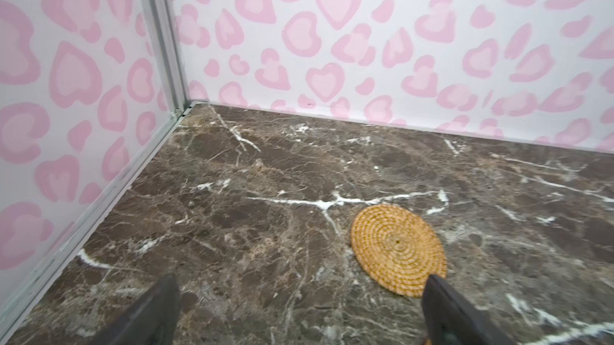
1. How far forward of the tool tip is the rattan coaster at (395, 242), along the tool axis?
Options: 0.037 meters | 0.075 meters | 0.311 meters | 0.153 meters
0.153 meters
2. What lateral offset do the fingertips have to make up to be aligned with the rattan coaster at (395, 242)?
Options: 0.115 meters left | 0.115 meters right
0.115 meters right
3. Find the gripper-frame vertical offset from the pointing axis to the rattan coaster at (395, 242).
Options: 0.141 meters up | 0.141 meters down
0.141 meters down
